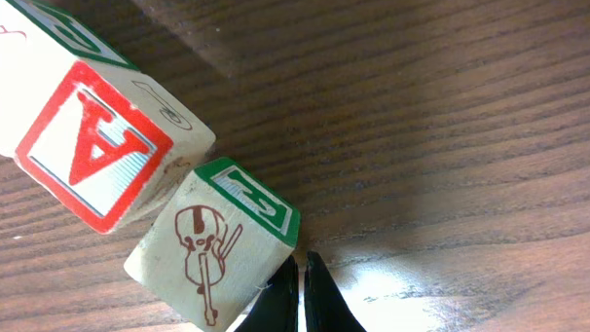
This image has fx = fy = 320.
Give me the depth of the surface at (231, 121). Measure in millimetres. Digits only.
99
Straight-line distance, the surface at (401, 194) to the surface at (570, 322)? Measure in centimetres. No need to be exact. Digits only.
7
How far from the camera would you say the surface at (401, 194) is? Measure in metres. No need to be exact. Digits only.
0.10
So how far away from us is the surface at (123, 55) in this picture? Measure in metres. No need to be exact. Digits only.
0.10
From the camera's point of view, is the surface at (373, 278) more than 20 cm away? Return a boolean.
False
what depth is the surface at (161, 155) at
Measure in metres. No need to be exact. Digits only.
0.07
